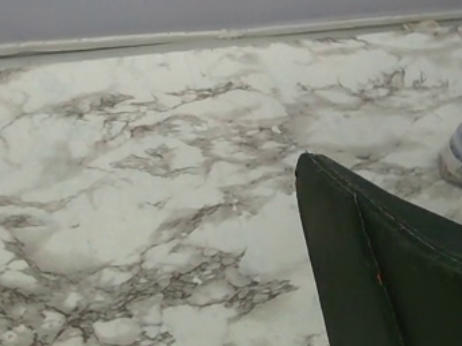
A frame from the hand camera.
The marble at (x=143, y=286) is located 35.8 cm from the end effector's fingertips.
